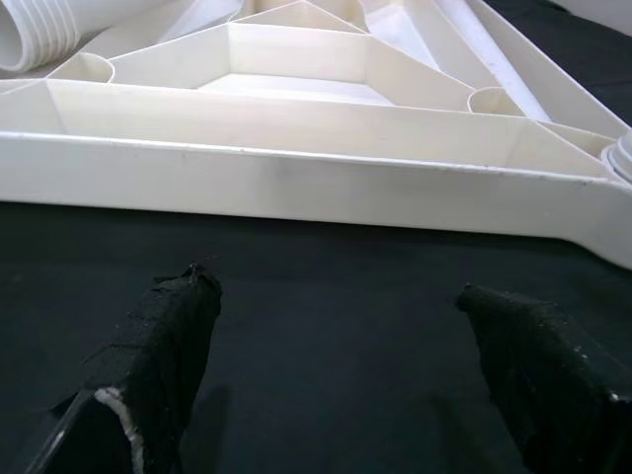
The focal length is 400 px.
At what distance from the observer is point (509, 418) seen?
0.266 ft

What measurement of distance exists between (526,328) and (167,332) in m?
0.066

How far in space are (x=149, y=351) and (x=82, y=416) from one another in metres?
0.014

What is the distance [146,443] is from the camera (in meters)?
0.063

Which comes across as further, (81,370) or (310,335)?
(310,335)

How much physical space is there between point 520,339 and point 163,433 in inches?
2.64

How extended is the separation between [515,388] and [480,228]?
0.139 ft

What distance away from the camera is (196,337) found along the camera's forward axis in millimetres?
87

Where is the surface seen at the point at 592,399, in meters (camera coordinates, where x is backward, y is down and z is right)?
(-0.059, 0.024, 0.040)

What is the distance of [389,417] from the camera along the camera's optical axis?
10.5 centimetres

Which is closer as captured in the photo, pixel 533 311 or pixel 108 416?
pixel 108 416

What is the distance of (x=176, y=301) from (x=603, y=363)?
0.249ft

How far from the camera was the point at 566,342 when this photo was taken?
6.7cm

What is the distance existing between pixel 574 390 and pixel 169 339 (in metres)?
0.066

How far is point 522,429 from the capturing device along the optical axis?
0.077 m

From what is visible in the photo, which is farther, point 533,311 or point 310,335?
point 310,335

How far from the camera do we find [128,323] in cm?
6.9

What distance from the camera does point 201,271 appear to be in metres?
0.122

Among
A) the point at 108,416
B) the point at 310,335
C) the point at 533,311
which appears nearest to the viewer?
the point at 108,416

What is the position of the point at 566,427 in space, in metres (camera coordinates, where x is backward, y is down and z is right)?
(-0.065, 0.031, 0.040)

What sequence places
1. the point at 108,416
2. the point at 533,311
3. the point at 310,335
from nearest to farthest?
1. the point at 108,416
2. the point at 533,311
3. the point at 310,335

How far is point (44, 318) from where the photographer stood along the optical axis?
11.6cm

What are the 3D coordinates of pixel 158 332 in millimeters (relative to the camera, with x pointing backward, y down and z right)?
(-68, 17, -27)
